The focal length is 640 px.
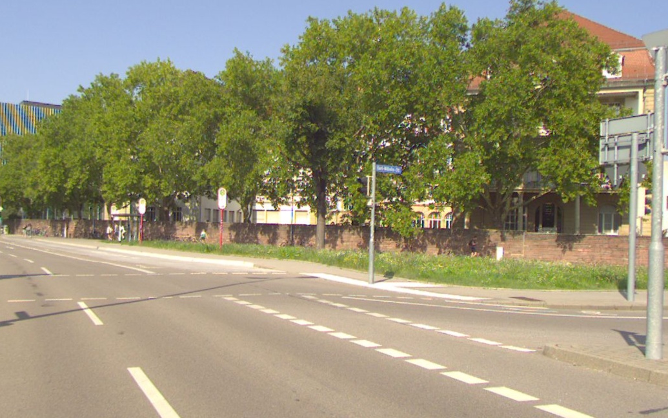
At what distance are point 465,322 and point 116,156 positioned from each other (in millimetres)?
54339

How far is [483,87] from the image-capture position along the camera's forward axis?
51747mm

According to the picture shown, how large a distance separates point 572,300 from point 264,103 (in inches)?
1758

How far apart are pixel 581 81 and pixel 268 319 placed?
38460 millimetres

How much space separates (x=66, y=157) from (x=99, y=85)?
36.3 feet

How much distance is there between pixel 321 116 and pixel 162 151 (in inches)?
1008

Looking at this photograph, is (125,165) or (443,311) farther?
(125,165)

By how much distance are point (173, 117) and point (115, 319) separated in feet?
179

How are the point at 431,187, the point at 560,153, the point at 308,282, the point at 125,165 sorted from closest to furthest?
the point at 308,282, the point at 560,153, the point at 431,187, the point at 125,165

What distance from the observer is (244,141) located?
2050 inches

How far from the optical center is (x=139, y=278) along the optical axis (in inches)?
662

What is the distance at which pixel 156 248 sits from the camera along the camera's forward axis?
4001cm

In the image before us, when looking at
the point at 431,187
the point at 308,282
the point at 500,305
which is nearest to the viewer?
the point at 500,305

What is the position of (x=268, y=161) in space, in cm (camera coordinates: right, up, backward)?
(-520, 357, -5035)

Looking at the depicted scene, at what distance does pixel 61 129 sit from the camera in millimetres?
65102

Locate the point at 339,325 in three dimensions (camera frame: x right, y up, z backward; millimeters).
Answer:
(63, -1717, -9817)

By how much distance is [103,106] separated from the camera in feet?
223

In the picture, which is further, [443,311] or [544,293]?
[544,293]

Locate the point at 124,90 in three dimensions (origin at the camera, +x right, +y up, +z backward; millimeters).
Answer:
(-21791, 11856, -64844)

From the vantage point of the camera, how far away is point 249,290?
580 inches

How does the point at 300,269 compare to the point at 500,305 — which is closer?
the point at 500,305

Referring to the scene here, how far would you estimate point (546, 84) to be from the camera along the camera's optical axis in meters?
47.4

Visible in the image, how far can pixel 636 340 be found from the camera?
10215mm
